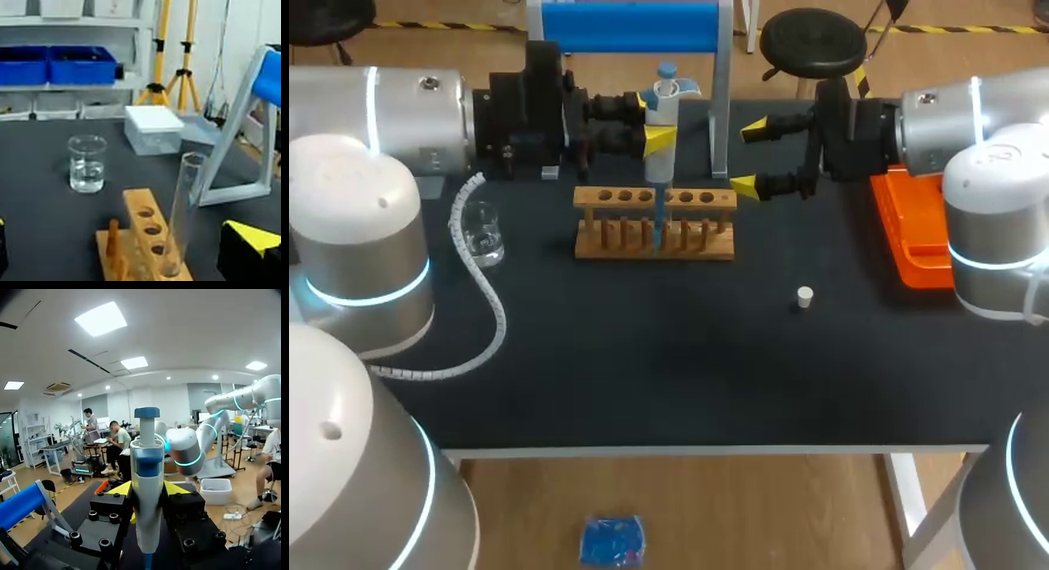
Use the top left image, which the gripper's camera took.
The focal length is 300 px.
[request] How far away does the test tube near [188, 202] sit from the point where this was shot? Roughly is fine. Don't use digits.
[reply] twenty-three centimetres
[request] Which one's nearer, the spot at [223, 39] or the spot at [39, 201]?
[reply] the spot at [39, 201]
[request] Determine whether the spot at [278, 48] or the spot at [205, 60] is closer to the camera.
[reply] the spot at [278, 48]
